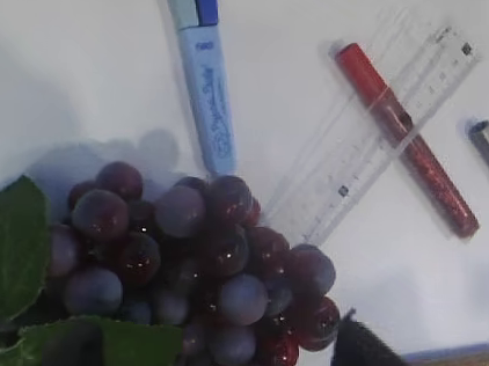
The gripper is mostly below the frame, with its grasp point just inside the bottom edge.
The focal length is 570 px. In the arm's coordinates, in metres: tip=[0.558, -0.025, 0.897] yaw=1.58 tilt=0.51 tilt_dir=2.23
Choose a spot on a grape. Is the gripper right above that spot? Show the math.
Grape: pixel (185, 312)
Going straight down, the gripper lands at: (124, 291)
Error right in the picture ≈ 0.029 m
Error up in the picture ≈ -0.013 m
Picture right, in the arm's axes = (cos(yaw), sin(yaw)) = (cos(1.58), sin(1.58)) = (-0.009, 1.000)
Picture up, in the arm's axes = (-sin(yaw), cos(yaw)) = (-1.000, -0.009)
Move = error right · picture right + error up · picture up = 0.029 · (-0.009, 1.000) + (-0.013) · (-1.000, -0.009) = (0.013, 0.029) m
Target = tip + move = (0.558, -0.025) + (0.013, 0.029) = (0.571, 0.004) m
Distance to move = √(0.013² + 0.029²) = 0.032 m
Lined up (within 0.02 m)? 0.032 ≥ 0.02, so no
